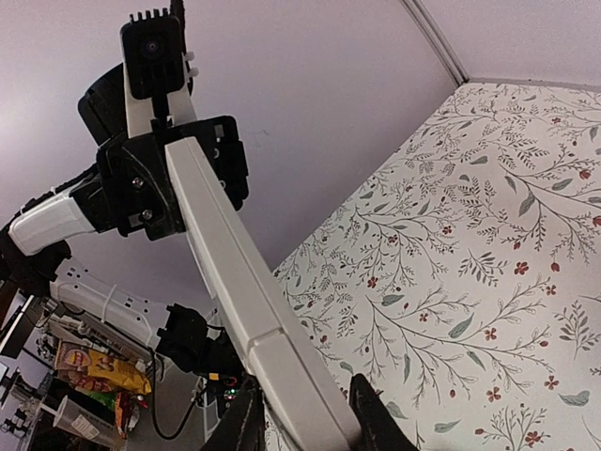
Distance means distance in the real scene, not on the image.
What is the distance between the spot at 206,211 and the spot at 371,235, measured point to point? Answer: 42.9 centimetres.
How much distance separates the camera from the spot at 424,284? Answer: 37.1 centimetres.
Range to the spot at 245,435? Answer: 6.1 centimetres.
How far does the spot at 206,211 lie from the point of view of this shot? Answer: 10.6 centimetres.
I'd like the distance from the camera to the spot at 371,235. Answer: 51.0 centimetres.
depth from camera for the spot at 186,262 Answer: 65.8 centimetres.
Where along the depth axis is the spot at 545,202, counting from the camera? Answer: 30.4 centimetres.
